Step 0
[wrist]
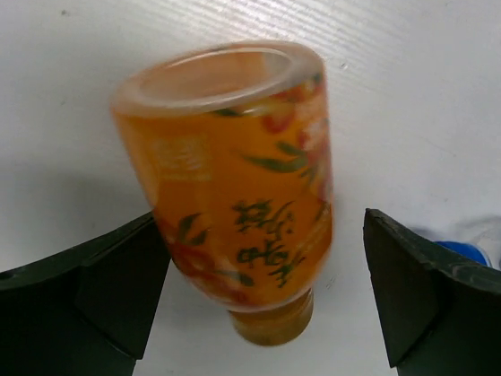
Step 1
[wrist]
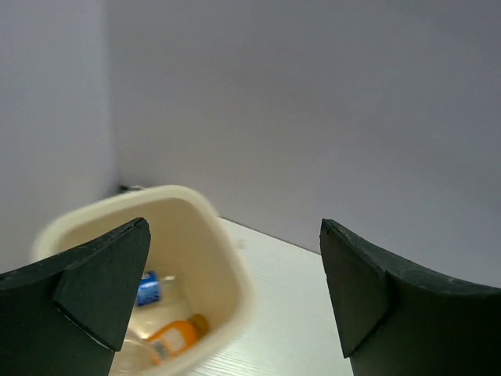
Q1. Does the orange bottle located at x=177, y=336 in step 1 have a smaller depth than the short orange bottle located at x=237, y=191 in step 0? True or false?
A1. False

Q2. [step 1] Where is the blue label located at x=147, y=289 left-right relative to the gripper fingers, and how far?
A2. 16.1 centimetres left

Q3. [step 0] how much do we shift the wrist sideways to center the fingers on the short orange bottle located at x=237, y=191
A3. 0.6 centimetres left

